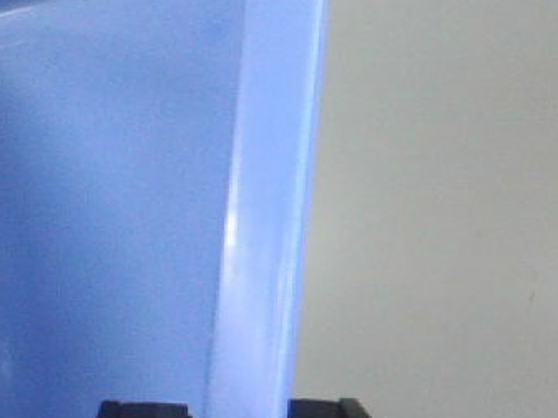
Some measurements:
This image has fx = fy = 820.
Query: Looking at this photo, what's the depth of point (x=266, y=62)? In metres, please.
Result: roughly 0.107 m
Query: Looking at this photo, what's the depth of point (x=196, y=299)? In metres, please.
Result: roughly 0.152 m
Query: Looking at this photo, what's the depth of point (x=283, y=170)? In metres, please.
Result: roughly 0.101 m
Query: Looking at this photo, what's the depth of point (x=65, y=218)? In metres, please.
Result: roughly 0.165 m
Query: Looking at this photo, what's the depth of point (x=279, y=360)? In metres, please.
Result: roughly 0.099 m
